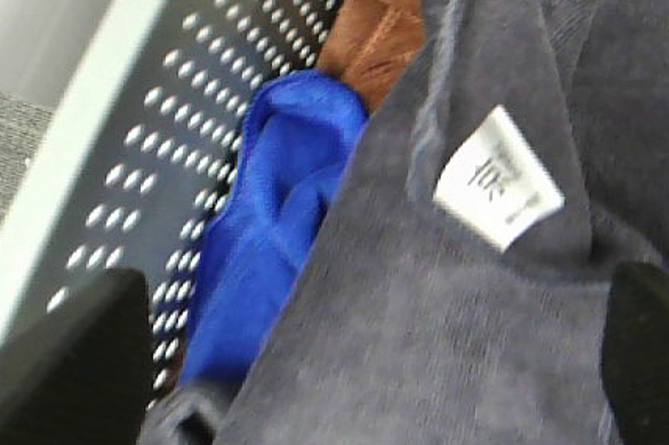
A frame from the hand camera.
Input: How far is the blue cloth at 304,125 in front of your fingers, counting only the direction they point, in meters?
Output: Approximately 0.142 m.
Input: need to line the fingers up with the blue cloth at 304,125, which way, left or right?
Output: Left.
